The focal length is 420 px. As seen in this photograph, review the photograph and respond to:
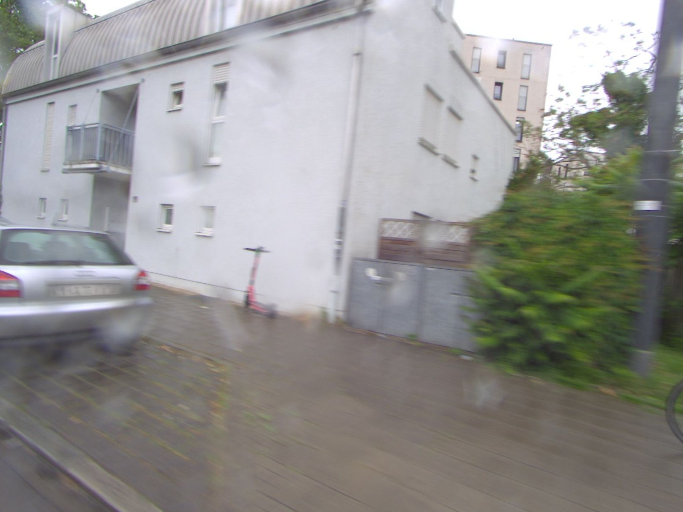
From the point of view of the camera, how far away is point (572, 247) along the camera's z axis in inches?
206

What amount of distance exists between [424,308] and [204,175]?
623cm

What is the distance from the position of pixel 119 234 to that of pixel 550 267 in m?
13.0

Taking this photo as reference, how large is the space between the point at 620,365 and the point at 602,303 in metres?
0.95

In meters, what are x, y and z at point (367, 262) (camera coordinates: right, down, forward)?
(0.48, 0.12, 7.63)

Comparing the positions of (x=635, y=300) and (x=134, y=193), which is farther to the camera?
(x=134, y=193)

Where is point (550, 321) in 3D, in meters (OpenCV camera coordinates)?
(2.70, 0.82, 5.28)

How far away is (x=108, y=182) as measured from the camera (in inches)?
532

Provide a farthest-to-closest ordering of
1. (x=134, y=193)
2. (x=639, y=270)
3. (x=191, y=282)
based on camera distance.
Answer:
(x=134, y=193) > (x=191, y=282) > (x=639, y=270)

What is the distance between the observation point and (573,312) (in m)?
5.06

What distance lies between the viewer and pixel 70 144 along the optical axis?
12226mm

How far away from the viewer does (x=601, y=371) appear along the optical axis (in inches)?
211

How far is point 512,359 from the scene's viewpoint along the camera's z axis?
538 cm

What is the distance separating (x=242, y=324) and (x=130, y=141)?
24.8 feet

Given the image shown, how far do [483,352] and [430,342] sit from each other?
3.74 ft

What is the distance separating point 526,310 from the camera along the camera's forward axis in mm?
5090

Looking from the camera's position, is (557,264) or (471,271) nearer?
(557,264)

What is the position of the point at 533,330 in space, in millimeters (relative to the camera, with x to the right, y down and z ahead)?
(2509, 942, 5338)

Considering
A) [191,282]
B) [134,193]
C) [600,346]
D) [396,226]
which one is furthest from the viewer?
[134,193]

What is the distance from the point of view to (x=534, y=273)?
5.16 m

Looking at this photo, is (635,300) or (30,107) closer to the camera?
(635,300)

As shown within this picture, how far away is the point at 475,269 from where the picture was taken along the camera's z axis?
6.32 metres

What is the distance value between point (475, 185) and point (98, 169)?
10.4 metres
